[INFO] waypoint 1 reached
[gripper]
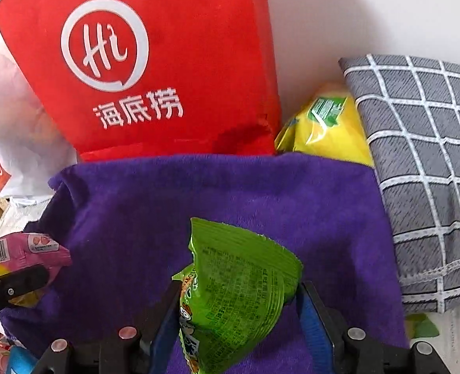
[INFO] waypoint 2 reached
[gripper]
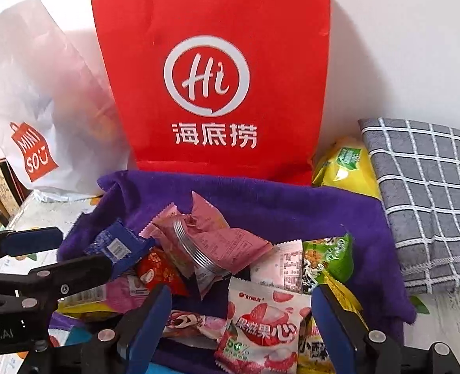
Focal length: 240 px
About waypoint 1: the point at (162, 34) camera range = 13.6 cm
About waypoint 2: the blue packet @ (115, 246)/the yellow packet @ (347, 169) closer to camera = the blue packet
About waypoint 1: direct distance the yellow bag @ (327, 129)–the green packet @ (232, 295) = 16.1 cm
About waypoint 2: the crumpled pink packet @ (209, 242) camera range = 19.2 cm
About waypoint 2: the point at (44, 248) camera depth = 15.5 cm
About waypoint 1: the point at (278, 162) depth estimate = 19.4 cm
